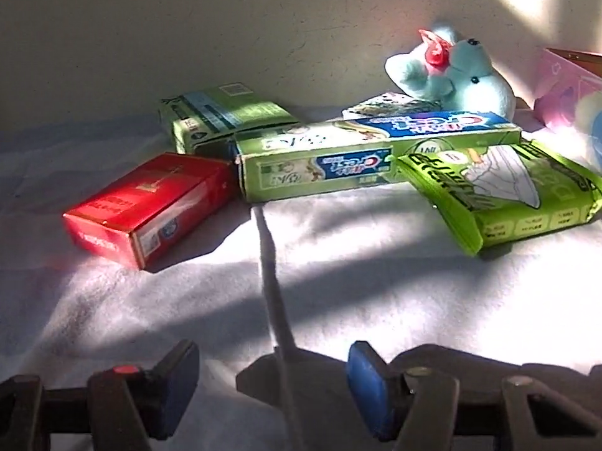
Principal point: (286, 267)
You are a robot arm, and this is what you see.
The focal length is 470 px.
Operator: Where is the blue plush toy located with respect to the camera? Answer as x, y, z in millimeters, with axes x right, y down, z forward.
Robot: (141, -135, 327)
